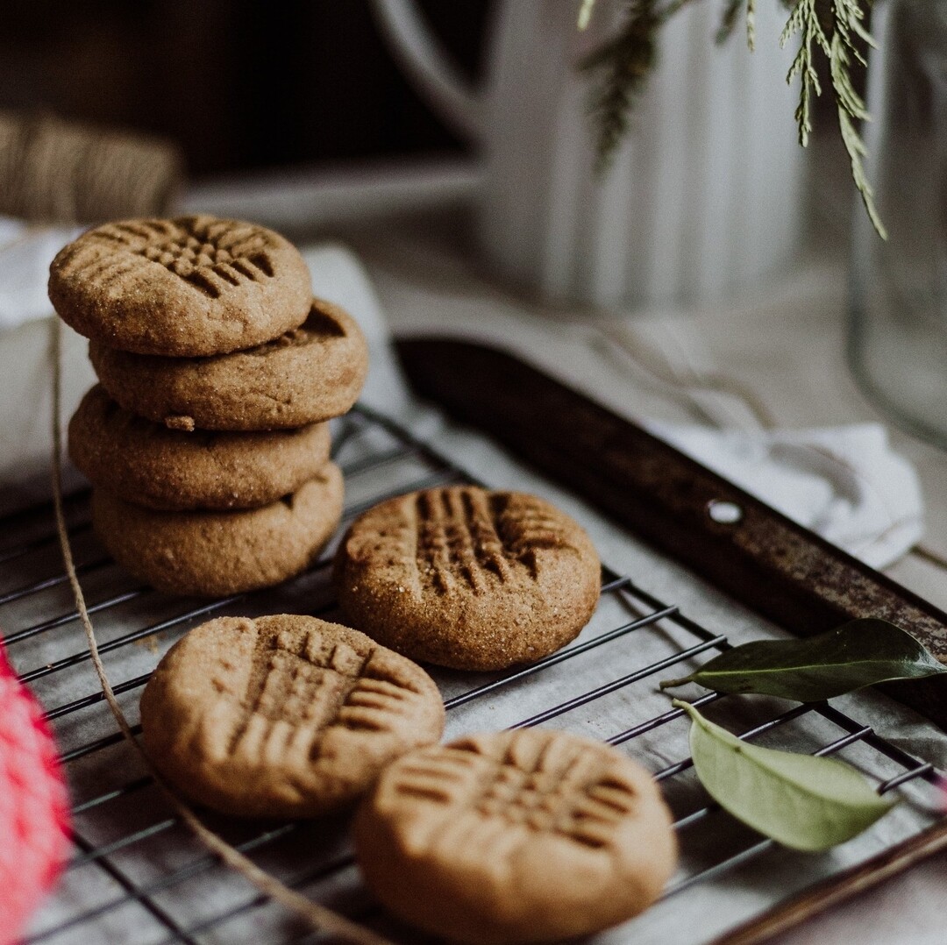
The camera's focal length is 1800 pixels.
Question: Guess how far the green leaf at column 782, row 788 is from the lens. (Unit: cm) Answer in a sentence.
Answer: The green leaf at column 782, row 788 sits 32.2 centimetres from the camera.

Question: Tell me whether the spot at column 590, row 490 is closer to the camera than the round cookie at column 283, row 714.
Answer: No

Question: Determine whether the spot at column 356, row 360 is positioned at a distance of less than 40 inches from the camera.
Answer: Yes

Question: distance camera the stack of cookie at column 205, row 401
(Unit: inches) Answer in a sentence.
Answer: The distance from the camera to the stack of cookie at column 205, row 401 is 13.9 inches.

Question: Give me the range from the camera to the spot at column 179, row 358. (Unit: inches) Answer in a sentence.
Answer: From the lens, the spot at column 179, row 358 is about 14.0 inches away.

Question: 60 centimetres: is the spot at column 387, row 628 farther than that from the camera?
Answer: No

